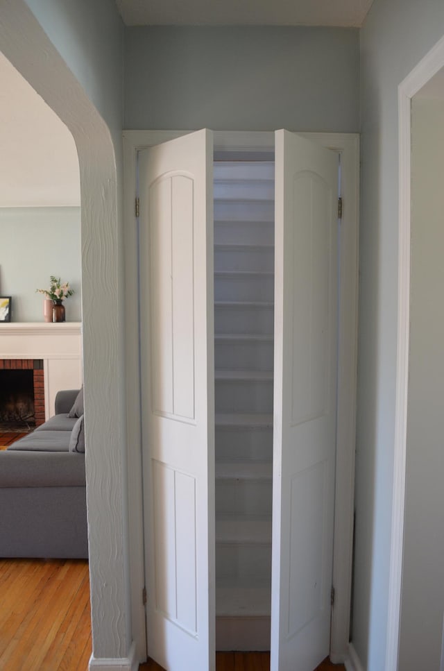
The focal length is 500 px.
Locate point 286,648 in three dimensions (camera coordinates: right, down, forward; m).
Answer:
(0.26, 1.26, 2.00)

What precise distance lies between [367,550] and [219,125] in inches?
73.4

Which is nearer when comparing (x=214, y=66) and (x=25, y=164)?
(x=214, y=66)

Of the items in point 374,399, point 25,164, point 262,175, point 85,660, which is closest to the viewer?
point 374,399

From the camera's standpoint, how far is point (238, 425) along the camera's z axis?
8.13 feet

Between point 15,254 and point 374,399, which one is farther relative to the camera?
point 15,254

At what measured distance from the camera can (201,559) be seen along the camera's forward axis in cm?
200

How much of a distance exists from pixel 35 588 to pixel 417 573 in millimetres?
2246

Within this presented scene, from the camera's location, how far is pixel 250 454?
264 cm

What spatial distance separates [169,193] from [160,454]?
108 centimetres

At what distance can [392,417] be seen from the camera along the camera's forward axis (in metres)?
1.78

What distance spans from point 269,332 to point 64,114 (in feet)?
5.00

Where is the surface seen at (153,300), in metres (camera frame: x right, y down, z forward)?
(-0.29, -0.15, 2.10)

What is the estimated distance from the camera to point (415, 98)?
1.59 m

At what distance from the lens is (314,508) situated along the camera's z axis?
2.11 m

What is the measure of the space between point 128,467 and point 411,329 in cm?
131

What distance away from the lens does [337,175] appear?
2100mm

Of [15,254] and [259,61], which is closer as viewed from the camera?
[259,61]

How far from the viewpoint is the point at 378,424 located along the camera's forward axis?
1917mm

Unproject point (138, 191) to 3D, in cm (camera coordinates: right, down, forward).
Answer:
(-36, -61, 213)

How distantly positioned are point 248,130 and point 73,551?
2681 mm

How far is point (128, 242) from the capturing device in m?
2.12

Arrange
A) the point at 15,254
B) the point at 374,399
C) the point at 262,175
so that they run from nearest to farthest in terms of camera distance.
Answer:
the point at 374,399 → the point at 262,175 → the point at 15,254
